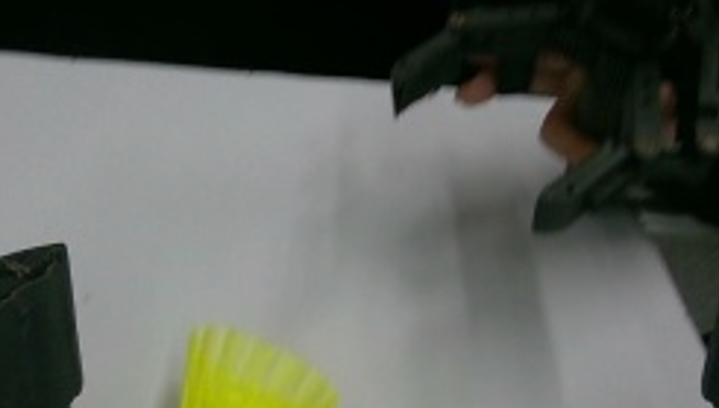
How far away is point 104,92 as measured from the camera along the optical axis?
42.6 centimetres

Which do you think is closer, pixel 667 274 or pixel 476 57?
pixel 476 57

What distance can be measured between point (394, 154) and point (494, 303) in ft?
0.420

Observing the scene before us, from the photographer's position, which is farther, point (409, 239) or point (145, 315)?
point (409, 239)

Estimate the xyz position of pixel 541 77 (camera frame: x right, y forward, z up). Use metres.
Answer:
(0.087, 0.313, 0.060)

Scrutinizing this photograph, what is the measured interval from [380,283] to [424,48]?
118 mm

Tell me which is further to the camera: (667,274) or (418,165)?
(418,165)

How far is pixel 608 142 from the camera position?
25.2cm

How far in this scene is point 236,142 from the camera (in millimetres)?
402

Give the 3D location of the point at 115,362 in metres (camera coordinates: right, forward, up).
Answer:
(-0.108, 0.273, -0.070)

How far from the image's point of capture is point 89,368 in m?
0.269

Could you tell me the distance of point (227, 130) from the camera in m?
0.412

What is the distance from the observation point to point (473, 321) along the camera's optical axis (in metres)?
0.317

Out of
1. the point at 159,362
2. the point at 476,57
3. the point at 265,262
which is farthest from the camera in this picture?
the point at 265,262

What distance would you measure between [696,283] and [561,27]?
0.557 feet

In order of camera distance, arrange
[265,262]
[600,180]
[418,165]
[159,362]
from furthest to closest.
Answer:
1. [418,165]
2. [265,262]
3. [159,362]
4. [600,180]

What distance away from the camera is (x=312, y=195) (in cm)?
37.5

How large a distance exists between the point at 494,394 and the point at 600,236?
0.138 meters

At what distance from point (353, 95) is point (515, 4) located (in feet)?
0.577

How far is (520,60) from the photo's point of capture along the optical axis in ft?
0.991

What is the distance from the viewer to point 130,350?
0.913ft

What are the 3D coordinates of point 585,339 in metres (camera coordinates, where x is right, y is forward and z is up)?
(0.112, 0.317, -0.067)

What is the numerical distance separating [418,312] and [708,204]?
0.190m
